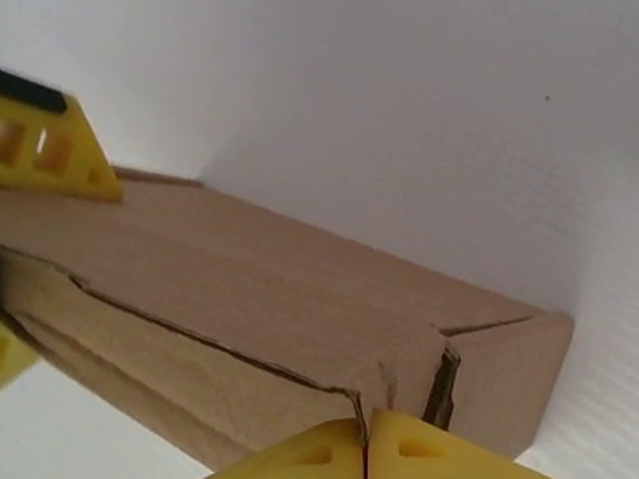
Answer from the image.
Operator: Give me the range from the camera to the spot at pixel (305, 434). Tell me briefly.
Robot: 3.4 inches from the camera.
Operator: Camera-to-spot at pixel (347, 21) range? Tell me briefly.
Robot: The depth is 9.3 inches.
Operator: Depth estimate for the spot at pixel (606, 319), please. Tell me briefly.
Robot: I'd say 7.5 inches.
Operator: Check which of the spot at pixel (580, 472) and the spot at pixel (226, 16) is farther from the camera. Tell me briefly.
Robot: The spot at pixel (226, 16) is the more distant one.
